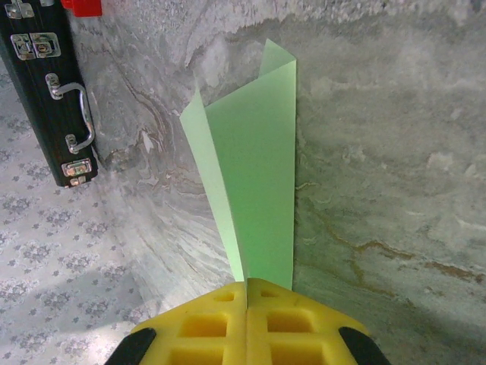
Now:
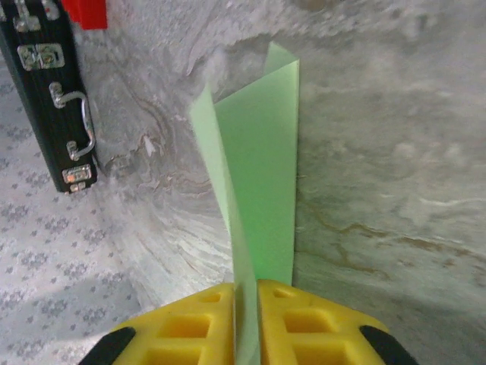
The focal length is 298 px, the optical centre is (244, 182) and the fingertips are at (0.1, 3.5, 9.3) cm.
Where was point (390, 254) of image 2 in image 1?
[415, 279]
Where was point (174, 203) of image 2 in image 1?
[173, 202]
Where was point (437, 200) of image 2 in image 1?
[480, 223]
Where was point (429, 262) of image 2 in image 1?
[464, 294]
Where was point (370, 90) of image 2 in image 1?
[401, 86]
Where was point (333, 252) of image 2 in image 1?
[346, 270]
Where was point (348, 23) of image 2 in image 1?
[375, 4]
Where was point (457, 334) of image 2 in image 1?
out of view
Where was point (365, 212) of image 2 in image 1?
[386, 229]
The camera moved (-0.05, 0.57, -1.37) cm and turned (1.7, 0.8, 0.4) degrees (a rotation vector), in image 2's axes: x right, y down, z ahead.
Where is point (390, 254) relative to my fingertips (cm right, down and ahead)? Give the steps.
In image 1: (415, 279)
Lens distortion: small
With the camera's turn undone = (415, 279) rotated by (-1.7, -0.8, -0.4) degrees = (412, 287)
Parallax in y = 287 − 254 = 33 px
Pixels from centre = 287 − 182 = 105 px
Depth = (focal length × move down − pixels from centre × move ahead) / parallax = (298 × 0.57 − 105 × (-1.37)) / 33 = (169.86 − (-143.85)) / 33 = 313.71 / 33 = 9.5 cm
Right of the camera = (x − centre x) × depth / focal length = (390 − 244) × 9.5 / 298 = 4.7 cm
Down from the camera = (y − centre y) × depth / focal length = (254 − 182) × 9.5 / 298 = 2.3 cm
From the fingertips = (right, down, depth) − fingertips = (4.7, 2.3, 9.5) − (0.1, 3.5, 9.3) = (4.6, -1.2, 0.2) cm
Between the fingers? maybe
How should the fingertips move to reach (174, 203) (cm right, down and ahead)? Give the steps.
In image 1: (173, 202)
Lens distortion: small
With the camera's turn undone = (173, 202) rotated by (-1.7, -0.8, -0.4) degrees = (169, 211)
Parallax in y = 211 − 203 = 8 px, too small to triangulate
Depth by eye ≈ 25.1 cm
Right of the camera = (x − centre x) × depth / focal length = (174 − 244) × 25.1 / 298 = -5.9 cm
Down from the camera = (y − centre y) × depth / focal length = (203 − 182) × 25.1 / 298 = 1.8 cm
From the fingertips = (right, down, depth) − fingertips = (-5.9, 1.8, 25.1) − (0.1, 3.5, 9.3) = (-6.0, -1.7, 15.8) cm
Between the fingers? no
